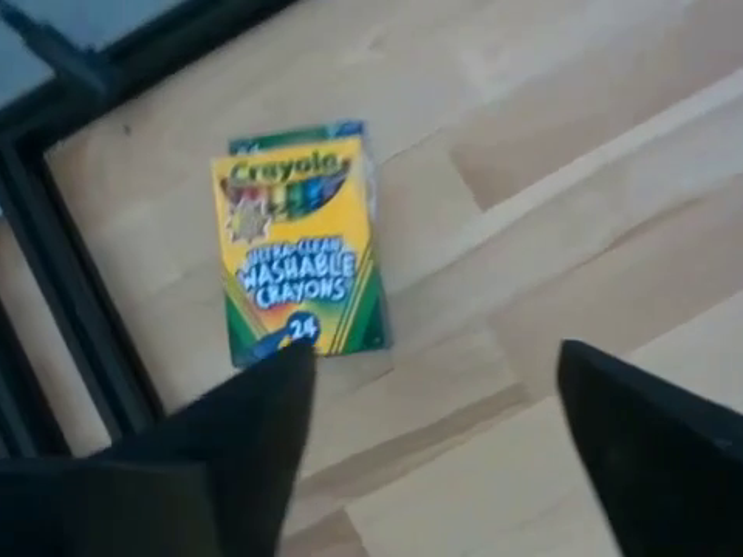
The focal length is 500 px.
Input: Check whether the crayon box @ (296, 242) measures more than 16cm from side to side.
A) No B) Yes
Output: A
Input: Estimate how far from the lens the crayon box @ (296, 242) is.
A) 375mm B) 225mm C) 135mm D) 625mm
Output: B
